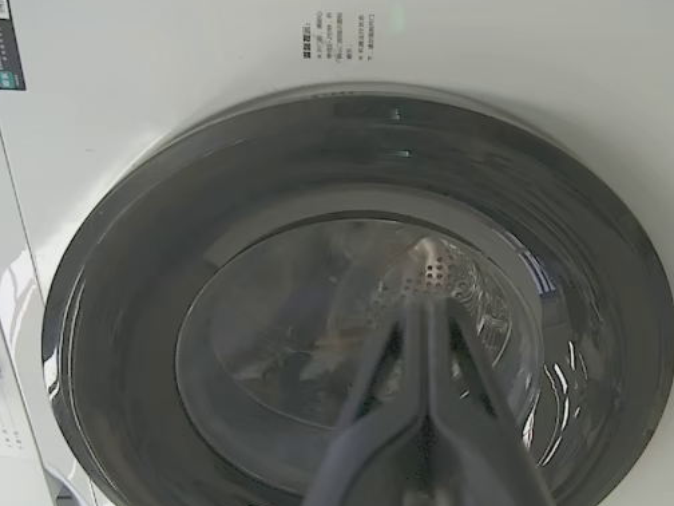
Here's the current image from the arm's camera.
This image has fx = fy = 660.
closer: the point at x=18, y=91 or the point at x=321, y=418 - The point at x=18, y=91.
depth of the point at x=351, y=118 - 374 millimeters.
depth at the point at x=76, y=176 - 451 millimeters.
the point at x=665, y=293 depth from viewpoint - 436 millimeters.
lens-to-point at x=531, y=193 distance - 400 millimeters.
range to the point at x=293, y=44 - 395 millimeters.
